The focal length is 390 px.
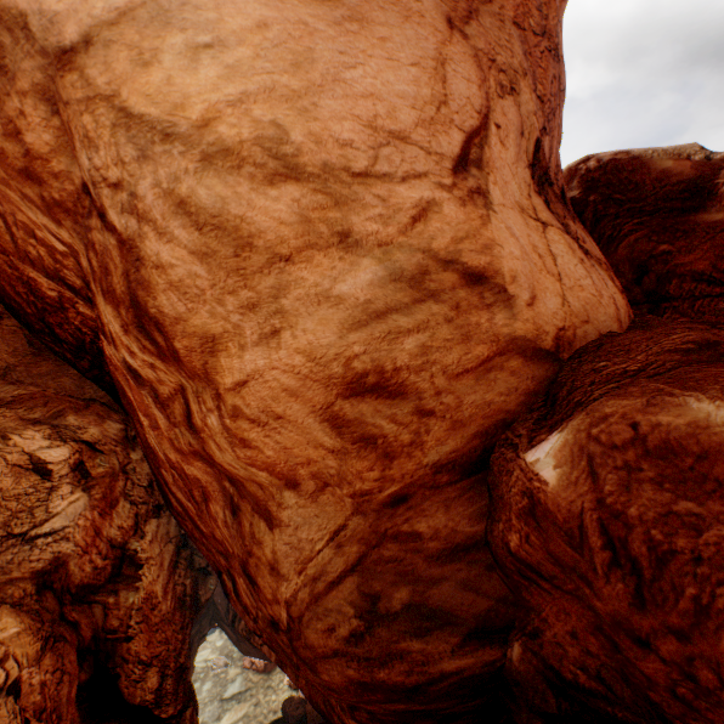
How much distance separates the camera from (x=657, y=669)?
5694 mm

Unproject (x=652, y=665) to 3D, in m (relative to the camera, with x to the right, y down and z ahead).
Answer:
(4.21, 4.39, 5.73)

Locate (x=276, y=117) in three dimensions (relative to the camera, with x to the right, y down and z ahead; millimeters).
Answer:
(-1409, -4012, 6307)

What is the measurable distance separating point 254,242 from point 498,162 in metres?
5.79

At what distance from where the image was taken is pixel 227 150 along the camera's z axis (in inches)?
240

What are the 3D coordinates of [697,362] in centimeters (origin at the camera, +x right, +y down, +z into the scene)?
(522, 1, 610)

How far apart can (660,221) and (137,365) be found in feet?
72.8

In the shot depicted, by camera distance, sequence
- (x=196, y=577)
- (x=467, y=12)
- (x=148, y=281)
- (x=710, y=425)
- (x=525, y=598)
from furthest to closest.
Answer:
(x=196, y=577)
(x=467, y=12)
(x=525, y=598)
(x=148, y=281)
(x=710, y=425)

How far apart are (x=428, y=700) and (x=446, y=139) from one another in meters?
12.1

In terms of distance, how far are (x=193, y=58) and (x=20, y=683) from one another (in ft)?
39.0

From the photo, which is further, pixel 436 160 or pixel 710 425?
pixel 436 160

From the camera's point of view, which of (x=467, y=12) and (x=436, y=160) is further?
(x=467, y=12)

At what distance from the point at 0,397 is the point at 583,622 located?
1582 centimetres

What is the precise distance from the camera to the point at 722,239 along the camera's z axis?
1677 centimetres

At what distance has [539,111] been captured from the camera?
399 inches

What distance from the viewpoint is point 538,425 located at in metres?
7.29

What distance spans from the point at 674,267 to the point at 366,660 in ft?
64.4

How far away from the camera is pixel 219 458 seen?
8.08m

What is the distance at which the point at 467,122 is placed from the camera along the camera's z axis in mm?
7969

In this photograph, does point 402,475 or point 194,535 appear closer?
point 402,475

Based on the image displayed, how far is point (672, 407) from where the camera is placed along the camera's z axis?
17.8 feet

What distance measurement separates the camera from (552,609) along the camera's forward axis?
7.25m

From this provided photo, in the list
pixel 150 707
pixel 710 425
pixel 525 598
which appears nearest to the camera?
pixel 710 425
